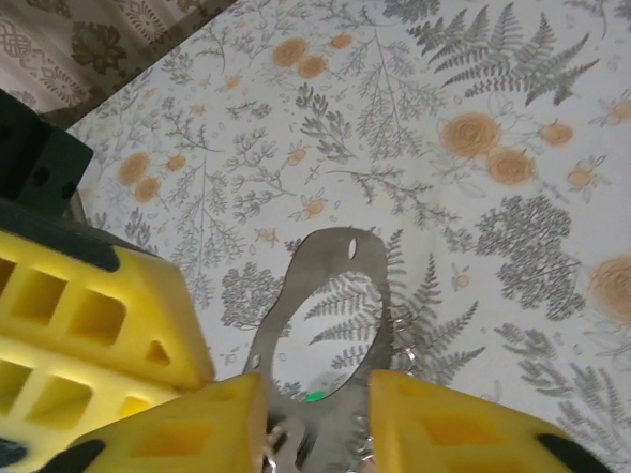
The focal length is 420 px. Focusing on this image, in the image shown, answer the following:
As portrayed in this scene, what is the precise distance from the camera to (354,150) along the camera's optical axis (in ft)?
1.134

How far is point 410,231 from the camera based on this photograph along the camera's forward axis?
0.974 ft

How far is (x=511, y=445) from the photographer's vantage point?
61 mm

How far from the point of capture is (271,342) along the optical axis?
0.295 m

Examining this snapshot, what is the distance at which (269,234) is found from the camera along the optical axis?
338 mm

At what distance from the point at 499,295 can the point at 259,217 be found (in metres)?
0.192

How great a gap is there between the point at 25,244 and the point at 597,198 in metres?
0.298

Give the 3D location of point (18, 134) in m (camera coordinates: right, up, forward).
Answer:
(-0.086, 0.030, 0.118)

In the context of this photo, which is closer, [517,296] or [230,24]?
[517,296]

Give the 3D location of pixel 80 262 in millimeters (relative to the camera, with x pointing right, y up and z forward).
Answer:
(-51, -6, 90)

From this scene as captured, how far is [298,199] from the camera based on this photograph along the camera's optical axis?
0.343 metres

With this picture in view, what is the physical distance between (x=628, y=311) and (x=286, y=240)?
223 mm

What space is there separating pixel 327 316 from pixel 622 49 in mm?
288

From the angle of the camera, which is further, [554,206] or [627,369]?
[554,206]

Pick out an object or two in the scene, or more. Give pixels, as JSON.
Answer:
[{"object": "keyring", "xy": [286, 303]}]

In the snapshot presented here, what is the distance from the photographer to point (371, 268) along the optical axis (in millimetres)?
295

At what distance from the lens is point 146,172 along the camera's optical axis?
1.394ft

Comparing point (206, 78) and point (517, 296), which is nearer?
point (517, 296)
